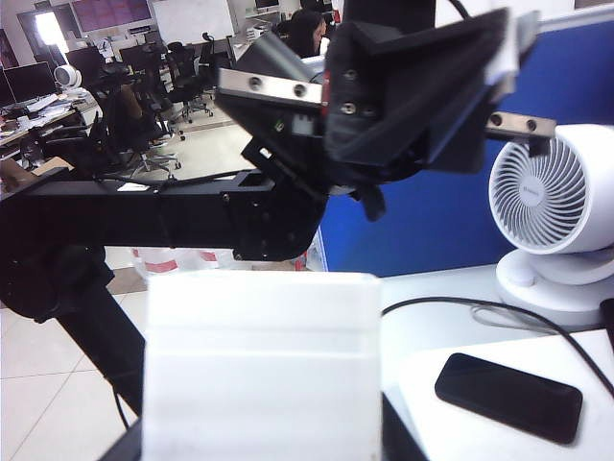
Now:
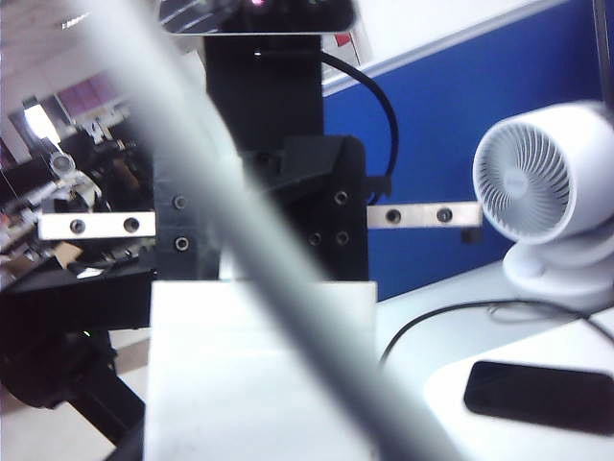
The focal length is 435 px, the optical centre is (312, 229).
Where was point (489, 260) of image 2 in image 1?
[483, 262]
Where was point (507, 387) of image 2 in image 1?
[479, 382]
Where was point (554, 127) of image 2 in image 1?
[585, 145]
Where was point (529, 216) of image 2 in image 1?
[534, 227]
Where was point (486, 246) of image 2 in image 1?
[484, 248]
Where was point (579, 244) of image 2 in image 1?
[575, 264]
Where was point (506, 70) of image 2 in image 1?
[547, 78]
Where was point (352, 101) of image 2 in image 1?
hidden
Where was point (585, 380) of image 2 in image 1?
[554, 391]
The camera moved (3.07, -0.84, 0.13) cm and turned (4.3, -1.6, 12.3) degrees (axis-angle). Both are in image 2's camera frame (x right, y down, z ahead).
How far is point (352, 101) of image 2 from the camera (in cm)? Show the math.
Match in image 1: hidden, so can't triangulate
Depth ≈ 76.2 cm
